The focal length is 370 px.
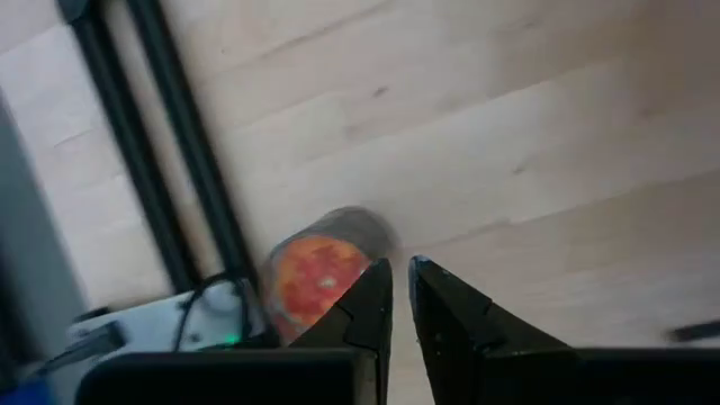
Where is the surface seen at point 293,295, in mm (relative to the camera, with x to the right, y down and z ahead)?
(-40, 50, 206)

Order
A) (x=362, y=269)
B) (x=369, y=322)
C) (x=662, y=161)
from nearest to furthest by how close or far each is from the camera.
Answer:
(x=369, y=322)
(x=362, y=269)
(x=662, y=161)

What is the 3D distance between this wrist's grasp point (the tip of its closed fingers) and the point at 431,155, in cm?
17.2

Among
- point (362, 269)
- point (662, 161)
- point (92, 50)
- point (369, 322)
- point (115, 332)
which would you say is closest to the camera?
point (369, 322)

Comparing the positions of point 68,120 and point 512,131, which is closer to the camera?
point 512,131

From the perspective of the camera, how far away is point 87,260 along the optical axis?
33.5 centimetres

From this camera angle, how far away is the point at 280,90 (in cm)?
28.0

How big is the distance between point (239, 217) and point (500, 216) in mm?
208

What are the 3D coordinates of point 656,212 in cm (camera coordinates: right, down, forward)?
(20.0, 0.4, 24.6)

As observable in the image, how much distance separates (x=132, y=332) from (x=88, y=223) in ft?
0.348

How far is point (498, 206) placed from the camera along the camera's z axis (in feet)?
0.869

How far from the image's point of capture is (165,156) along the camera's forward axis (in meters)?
0.298

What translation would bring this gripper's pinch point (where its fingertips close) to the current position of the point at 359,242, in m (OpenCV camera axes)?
(-0.012, 0.001, 0.094)

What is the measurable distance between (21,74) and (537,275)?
17.90 inches

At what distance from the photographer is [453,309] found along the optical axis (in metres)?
0.071

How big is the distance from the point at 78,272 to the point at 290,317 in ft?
0.858

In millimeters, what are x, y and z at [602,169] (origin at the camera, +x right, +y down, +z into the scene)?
(164, -25, 248)

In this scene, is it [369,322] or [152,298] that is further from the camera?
[152,298]

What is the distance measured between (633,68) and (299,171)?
0.787 ft

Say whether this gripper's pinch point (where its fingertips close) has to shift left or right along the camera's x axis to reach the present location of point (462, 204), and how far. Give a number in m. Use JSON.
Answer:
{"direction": "right", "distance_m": 0.064}

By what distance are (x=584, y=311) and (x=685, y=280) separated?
0.068m

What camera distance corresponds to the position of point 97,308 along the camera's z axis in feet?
1.111

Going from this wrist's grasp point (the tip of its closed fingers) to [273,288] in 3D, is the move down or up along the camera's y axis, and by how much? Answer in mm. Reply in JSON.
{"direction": "down", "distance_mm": 28}

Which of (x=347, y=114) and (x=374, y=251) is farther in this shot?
(x=347, y=114)

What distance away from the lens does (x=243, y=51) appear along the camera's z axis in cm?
28.0

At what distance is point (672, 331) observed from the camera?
0.843ft

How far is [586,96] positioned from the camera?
0.791 feet
